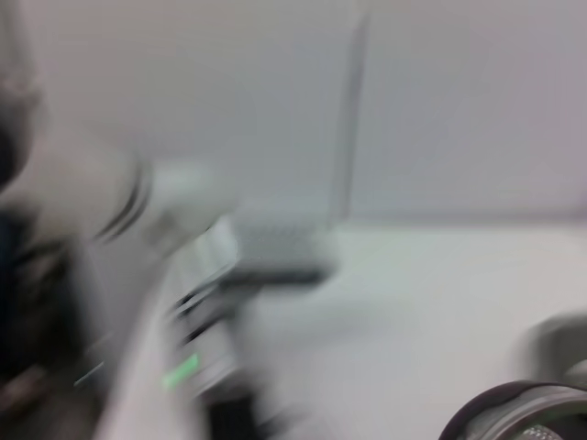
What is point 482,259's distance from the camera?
75.0 cm

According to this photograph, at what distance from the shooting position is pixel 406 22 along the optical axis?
0.611 meters

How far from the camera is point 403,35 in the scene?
0.620m

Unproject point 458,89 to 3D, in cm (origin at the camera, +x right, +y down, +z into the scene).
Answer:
(18.8, -15.9, 66.4)

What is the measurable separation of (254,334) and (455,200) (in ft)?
1.103

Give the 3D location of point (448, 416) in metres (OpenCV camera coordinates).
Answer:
(0.149, 0.194, 0.562)

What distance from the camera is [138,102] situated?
0.675 m

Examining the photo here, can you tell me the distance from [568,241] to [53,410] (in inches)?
51.10

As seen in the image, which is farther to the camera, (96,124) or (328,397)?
(96,124)

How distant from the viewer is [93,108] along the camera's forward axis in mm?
680

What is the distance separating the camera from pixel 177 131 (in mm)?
699

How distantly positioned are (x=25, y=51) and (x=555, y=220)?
718mm

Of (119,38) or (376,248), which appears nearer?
(119,38)

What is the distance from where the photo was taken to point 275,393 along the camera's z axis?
1.915ft

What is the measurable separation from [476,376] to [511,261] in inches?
8.07

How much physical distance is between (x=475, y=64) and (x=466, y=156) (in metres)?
0.126

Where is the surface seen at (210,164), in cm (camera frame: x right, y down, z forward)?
(-11.7, -7.7, 72.7)

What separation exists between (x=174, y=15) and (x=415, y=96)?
0.954 ft

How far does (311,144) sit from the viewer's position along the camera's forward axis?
710 millimetres

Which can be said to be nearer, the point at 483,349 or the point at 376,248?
the point at 483,349

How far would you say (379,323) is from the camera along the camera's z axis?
661 millimetres
